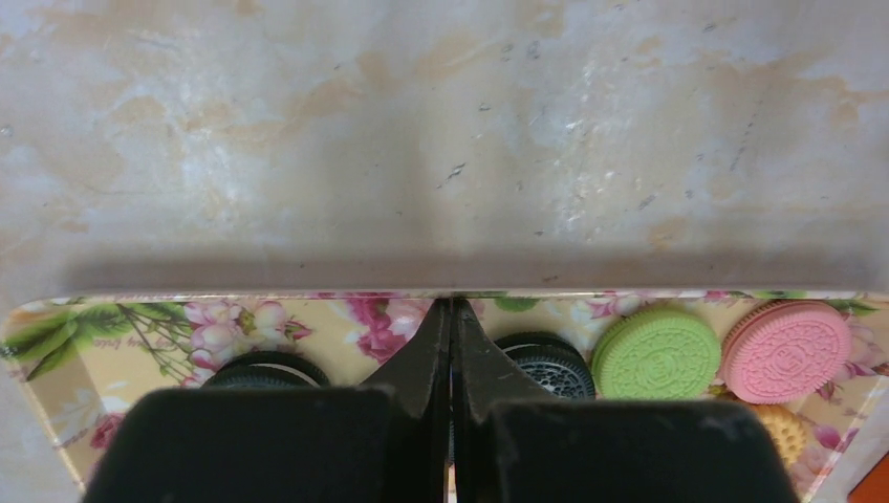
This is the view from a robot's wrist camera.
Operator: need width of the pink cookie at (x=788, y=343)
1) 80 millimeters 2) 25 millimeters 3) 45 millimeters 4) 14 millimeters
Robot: 3
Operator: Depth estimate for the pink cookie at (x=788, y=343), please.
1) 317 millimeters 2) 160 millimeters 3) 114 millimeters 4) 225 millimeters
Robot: 2
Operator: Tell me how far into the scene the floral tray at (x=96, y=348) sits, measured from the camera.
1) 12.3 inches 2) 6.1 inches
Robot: 2
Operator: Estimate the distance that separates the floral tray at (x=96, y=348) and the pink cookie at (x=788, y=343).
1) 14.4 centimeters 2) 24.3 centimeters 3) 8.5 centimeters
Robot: 2
